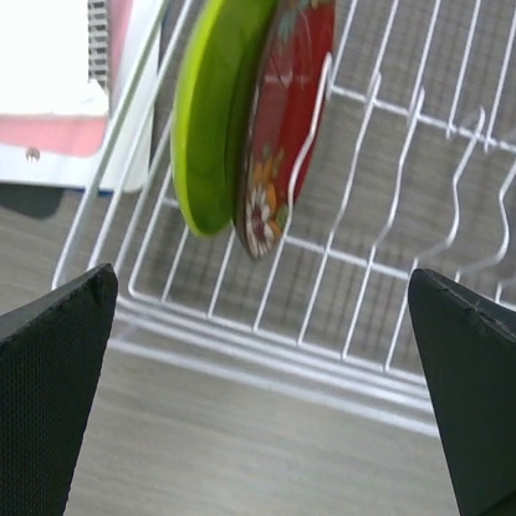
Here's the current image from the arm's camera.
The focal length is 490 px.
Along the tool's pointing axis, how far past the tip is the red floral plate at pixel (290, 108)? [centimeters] About 13.8cm.
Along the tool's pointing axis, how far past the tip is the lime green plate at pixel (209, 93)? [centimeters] About 9.1cm.
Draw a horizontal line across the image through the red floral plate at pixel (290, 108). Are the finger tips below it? Yes.
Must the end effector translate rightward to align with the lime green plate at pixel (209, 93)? No.
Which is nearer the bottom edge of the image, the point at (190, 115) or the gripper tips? The gripper tips.
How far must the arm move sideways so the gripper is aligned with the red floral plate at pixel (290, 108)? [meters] Right by 0.011m.
